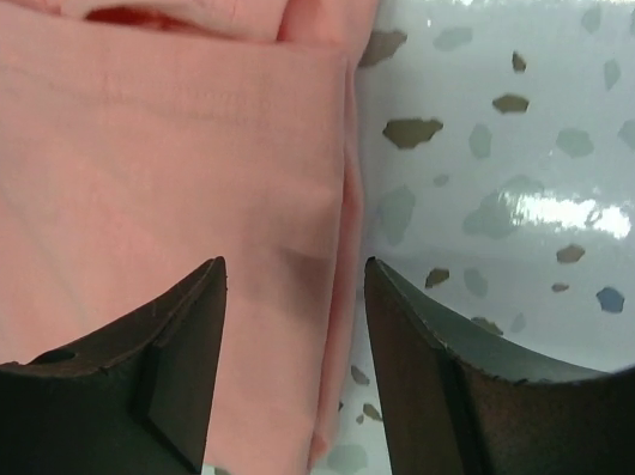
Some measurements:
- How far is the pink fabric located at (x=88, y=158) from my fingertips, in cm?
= 9.0
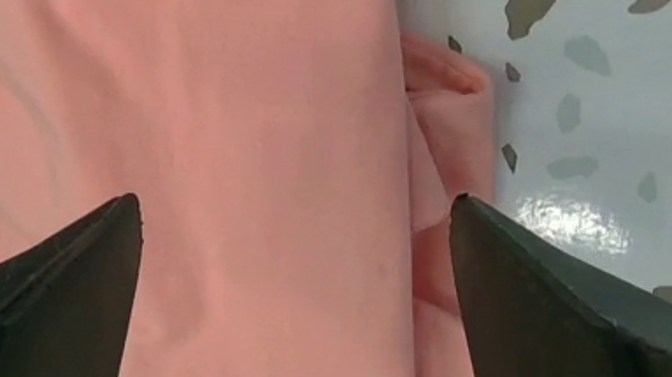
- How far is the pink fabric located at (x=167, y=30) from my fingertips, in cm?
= 10.2
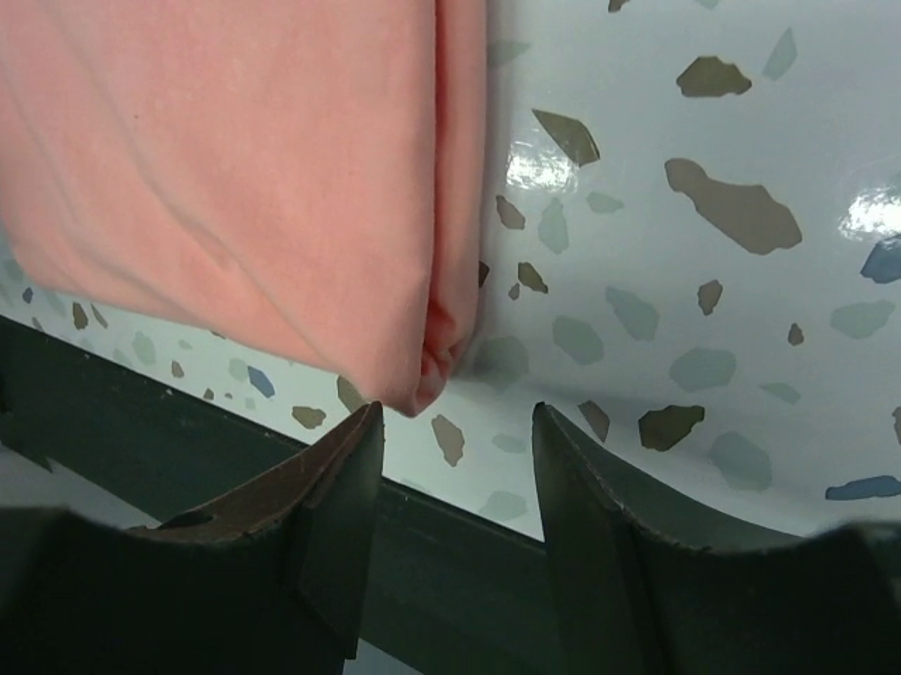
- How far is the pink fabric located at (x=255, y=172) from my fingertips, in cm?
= 8.5
